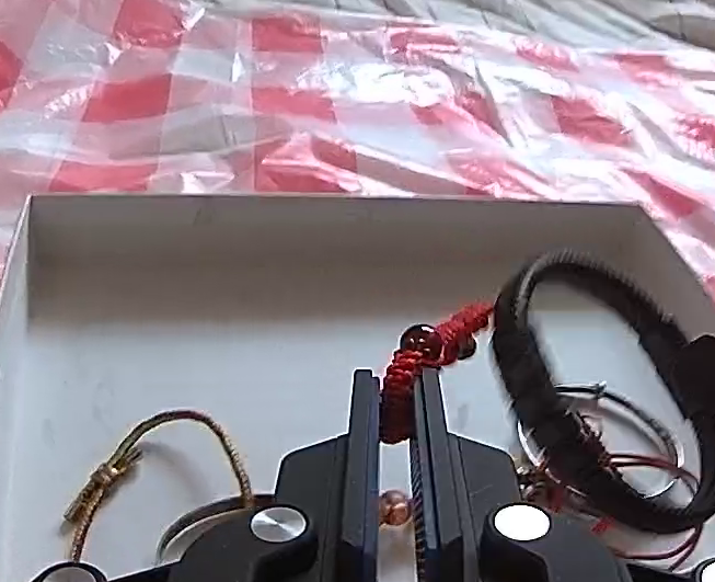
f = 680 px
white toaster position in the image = Can't see any white toaster
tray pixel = (4,384)
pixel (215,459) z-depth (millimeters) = 222
